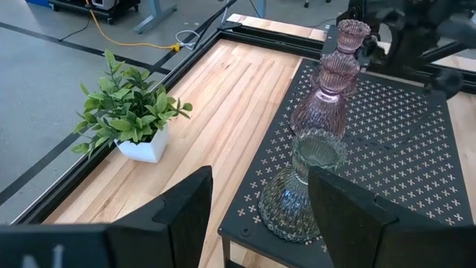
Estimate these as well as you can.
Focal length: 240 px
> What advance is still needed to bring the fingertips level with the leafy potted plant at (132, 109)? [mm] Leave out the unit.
246
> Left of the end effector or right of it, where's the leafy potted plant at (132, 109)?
left
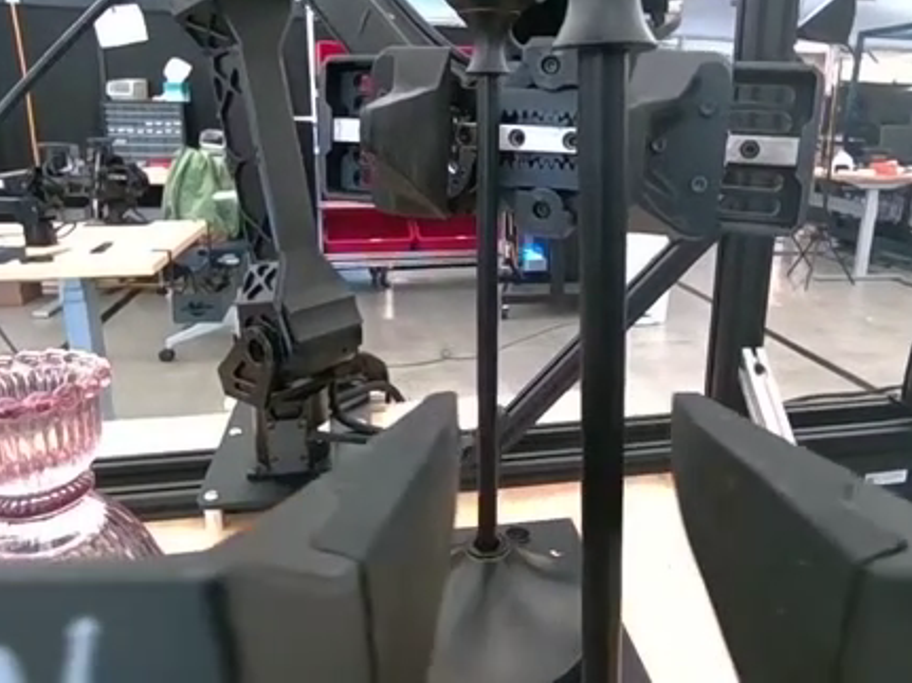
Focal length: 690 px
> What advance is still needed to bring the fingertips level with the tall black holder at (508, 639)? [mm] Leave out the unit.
62
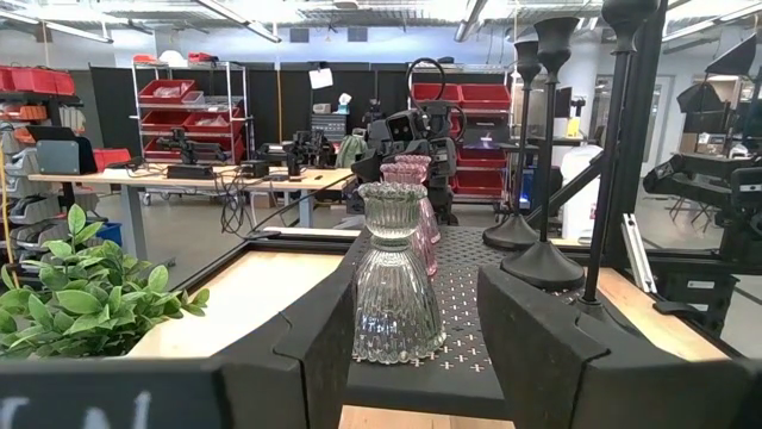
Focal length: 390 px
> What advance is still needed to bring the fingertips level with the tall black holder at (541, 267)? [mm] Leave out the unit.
205
